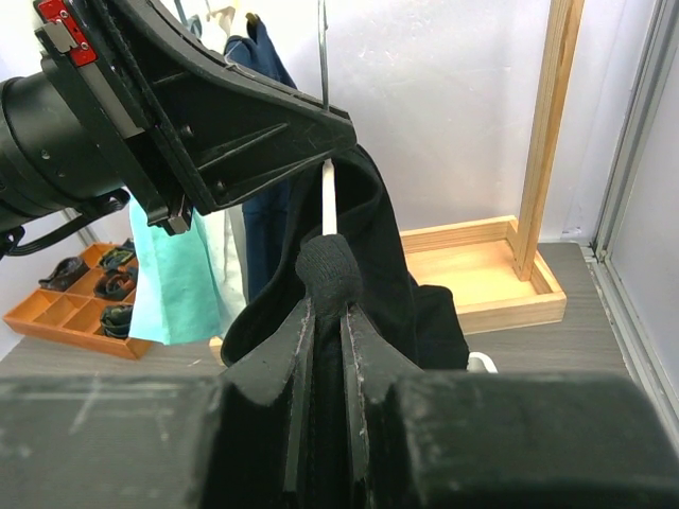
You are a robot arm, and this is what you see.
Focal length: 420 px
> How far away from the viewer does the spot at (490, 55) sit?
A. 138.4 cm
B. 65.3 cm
B.
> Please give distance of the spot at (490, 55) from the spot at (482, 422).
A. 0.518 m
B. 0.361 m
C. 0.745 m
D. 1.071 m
C.
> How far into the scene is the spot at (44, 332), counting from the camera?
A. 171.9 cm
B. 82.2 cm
B.
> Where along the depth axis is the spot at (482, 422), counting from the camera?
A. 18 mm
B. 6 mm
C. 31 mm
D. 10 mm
C.
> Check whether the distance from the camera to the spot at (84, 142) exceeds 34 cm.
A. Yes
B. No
B.
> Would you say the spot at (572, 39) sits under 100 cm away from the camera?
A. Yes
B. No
A.
